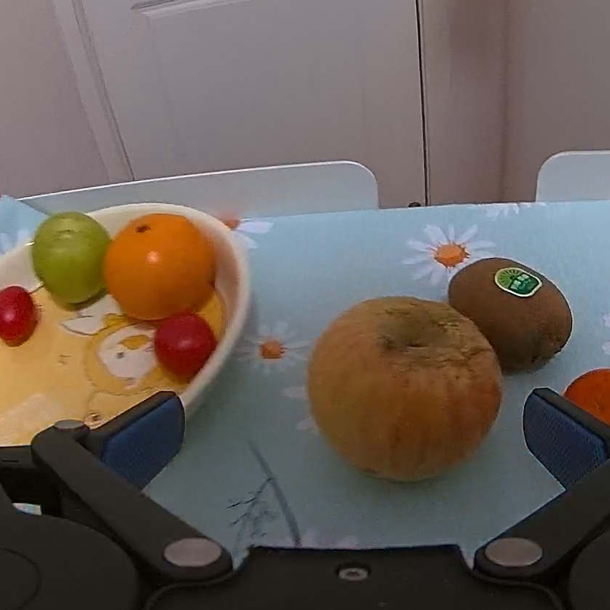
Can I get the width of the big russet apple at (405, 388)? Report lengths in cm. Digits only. 7.0
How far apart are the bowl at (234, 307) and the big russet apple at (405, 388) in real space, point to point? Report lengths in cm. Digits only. 11.1
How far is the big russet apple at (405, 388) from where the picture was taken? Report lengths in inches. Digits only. 6.8
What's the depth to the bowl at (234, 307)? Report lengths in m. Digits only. 0.254
